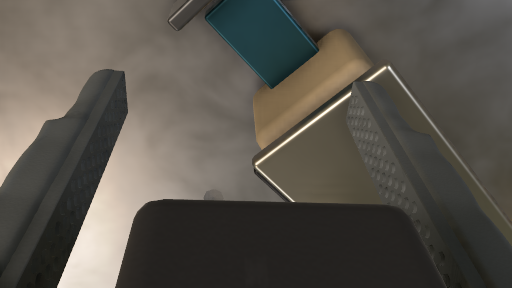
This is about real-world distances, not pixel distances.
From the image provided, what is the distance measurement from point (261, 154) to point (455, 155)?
0.09 metres

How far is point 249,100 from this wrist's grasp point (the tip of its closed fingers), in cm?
11.8

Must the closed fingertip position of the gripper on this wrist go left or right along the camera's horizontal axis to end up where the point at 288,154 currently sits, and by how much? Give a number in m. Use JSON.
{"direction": "right", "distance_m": 0.020}

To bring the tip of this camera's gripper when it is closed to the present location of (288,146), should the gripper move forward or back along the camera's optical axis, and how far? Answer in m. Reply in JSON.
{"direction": "forward", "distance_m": 0.034}

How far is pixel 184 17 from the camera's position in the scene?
0.22 metres

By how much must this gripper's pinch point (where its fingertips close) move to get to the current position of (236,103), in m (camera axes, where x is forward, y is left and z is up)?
(0.118, 0.006, 0.008)

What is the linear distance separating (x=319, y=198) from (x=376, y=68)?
0.07 meters

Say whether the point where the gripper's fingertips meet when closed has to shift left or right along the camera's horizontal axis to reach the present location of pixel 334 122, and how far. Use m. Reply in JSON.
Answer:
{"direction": "right", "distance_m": 0.039}

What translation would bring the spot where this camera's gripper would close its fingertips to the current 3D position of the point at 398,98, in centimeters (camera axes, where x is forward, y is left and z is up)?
(2.4, -6.5, 0.2)

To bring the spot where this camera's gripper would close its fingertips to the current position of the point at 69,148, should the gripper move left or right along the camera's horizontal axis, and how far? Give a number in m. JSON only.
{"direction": "left", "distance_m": 0.041}

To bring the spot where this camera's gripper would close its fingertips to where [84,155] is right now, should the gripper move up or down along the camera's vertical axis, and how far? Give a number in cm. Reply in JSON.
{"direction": "down", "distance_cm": 2.0}

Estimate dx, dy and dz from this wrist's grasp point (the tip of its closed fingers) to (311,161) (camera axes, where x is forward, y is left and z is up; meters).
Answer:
(0.038, -0.031, -0.025)

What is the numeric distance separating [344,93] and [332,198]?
2.13 inches

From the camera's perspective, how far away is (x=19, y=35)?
0.843 feet

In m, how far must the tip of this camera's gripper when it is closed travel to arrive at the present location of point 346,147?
0.06

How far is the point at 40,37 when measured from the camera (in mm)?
258

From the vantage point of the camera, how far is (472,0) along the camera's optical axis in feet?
0.85

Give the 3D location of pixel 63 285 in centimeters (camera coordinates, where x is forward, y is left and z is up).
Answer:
(36.3, 15.3, -11.2)

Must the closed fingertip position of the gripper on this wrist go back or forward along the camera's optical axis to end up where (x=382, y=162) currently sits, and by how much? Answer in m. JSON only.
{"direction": "back", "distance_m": 0.035}

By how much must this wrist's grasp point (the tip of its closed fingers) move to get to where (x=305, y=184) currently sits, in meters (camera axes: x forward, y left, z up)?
(0.045, -0.029, -0.036)
